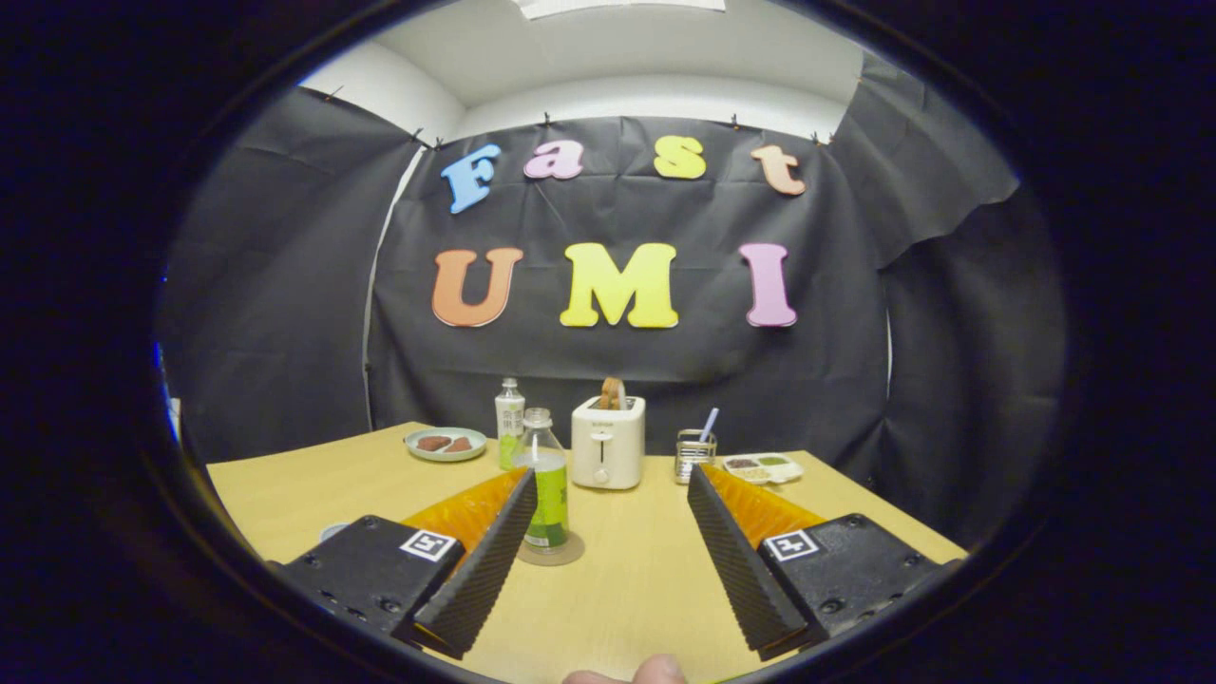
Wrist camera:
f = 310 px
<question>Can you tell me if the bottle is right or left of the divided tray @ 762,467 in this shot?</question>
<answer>left</answer>
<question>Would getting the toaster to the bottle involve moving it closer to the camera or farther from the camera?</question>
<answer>closer</answer>
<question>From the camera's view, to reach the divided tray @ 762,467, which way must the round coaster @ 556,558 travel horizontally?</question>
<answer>right</answer>
